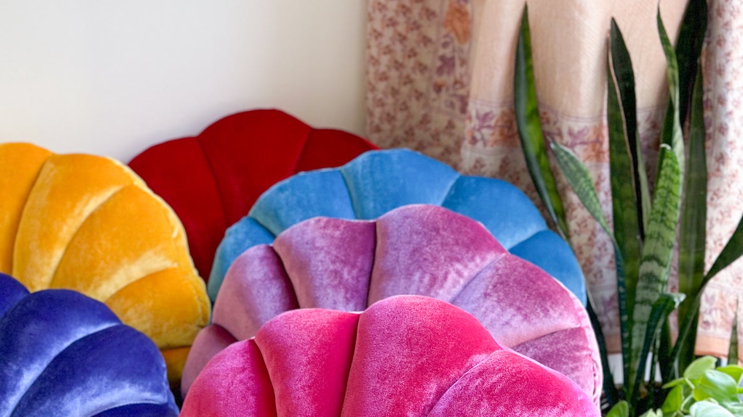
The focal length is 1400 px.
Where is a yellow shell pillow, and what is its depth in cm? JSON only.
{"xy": [58, 237], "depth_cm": 160.5}
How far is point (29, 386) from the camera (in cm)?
140.0
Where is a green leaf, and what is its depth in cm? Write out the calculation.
Location: (624, 173)
Edges: (614, 22), (627, 383)
Size in pixels = sqrt((627 - 614)**2 + (383 - 22)**2) = 361 px
Actual size ~ 40.9 cm
Distance = focal length * actual size / size in pixels = 1400 * 40.9 / 361 = 158.6 cm
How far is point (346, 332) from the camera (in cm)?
129.7
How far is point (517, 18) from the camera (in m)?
1.66
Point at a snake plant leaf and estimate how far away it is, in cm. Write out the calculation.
Location: (692, 227)
Edges: (682, 369), (699, 68)
Size in pixels = sqrt((699 - 682)**2 + (369 - 68)**2) = 301 px
Actual size ~ 34.1 cm
Distance = focal length * actual size / size in pixels = 1400 * 34.1 / 301 = 158.6 cm
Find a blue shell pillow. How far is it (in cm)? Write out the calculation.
Location: (394, 191)
Edges: (258, 201), (566, 243)
Size in pixels = sqrt((566 - 258)**2 + (243 - 201)**2) = 311 px
Actual size ~ 35.9 cm
Distance = focal length * actual size / size in pixels = 1400 * 35.9 / 311 = 161.6 cm
